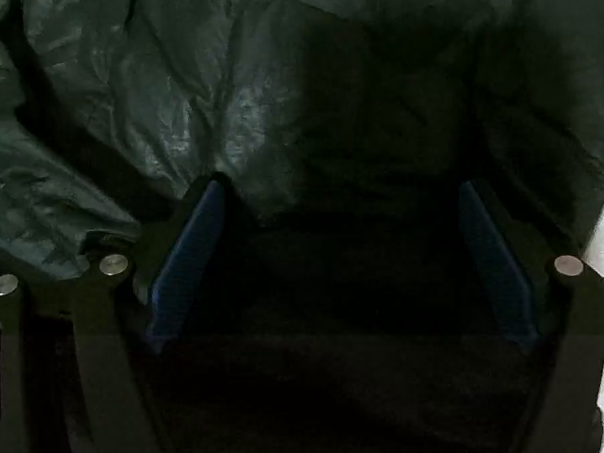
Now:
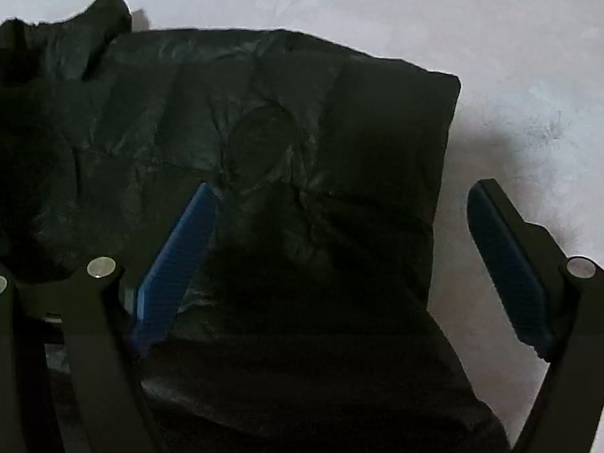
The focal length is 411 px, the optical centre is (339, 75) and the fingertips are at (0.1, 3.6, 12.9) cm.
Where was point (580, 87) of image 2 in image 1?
out of view
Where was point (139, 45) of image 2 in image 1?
out of view
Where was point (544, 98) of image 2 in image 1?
out of view
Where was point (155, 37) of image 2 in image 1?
out of view
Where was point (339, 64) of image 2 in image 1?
out of view
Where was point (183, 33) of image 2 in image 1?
out of view
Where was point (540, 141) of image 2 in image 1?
out of view
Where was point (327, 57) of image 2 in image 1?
out of view
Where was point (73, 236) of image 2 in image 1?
[109, 78]
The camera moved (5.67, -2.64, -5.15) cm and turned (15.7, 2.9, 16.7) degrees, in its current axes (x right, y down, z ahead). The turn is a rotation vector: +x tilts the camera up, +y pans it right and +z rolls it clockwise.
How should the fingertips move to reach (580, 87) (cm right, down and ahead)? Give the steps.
Same point in image 1: out of view, so can't triangulate
Depth by eye: about 22.9 cm
Right of the camera: about 15.4 cm
Down from the camera: about 0.8 cm
From the fingertips = (right, down, depth) - fingertips = (15.4, 0.8, 22.9) - (0.1, 3.6, 12.9) = (15.3, -2.8, 10.0) cm
Would closing now pinch that exact spot? no
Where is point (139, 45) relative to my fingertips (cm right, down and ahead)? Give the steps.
Same point in image 1: out of view, so can't triangulate
Depth by eye: about 26.2 cm
Right of the camera: about -14.0 cm
Down from the camera: about -2.1 cm
From the fingertips = (right, down, depth) - fingertips = (-14.0, -2.1, 26.2) - (0.1, 3.6, 12.9) = (-14.1, -5.7, 13.3) cm
Would closing now pinch that exact spot? no
